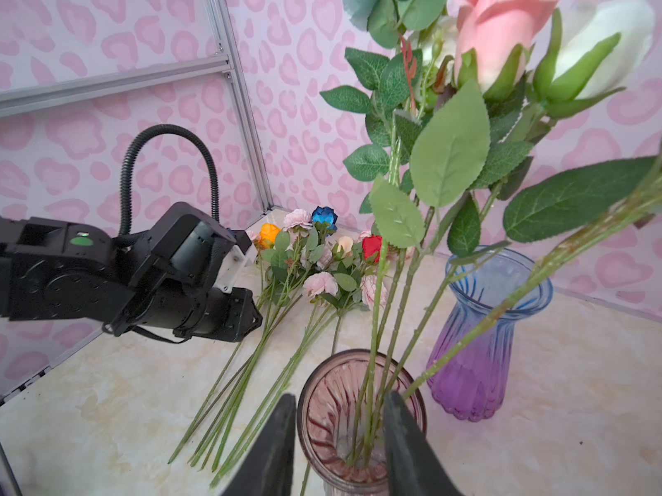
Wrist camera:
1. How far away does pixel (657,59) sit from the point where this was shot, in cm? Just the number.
35.6
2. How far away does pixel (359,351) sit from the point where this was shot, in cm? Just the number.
24.5
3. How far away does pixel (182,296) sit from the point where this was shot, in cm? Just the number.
29.7
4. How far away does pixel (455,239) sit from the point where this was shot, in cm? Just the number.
19.8
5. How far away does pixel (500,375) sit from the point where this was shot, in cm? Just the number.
33.3
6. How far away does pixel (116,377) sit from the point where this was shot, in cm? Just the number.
50.0
